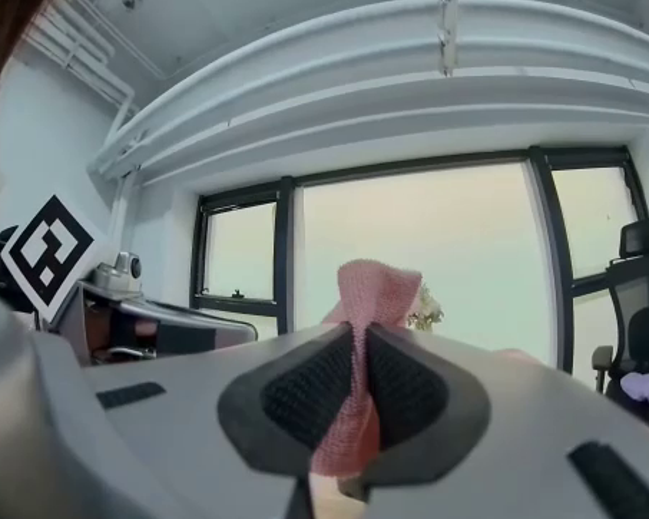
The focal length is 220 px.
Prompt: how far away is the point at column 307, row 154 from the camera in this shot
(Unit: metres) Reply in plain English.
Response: The z-distance from the camera to the point at column 307, row 154 is 1.175 m.

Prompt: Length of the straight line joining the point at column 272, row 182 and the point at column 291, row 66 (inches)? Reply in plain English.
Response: The point at column 272, row 182 and the point at column 291, row 66 sit about 35.1 in from each other.

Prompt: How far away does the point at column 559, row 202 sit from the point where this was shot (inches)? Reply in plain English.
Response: The point at column 559, row 202 sits 31.2 in from the camera.

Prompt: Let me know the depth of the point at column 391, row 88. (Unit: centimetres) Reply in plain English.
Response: The camera sees the point at column 391, row 88 at a depth of 86.5 cm.

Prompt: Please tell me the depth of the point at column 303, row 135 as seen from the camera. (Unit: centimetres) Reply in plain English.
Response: In this image, the depth of the point at column 303, row 135 is roughly 116.7 cm.

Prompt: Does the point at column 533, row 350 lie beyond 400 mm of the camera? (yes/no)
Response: Yes.

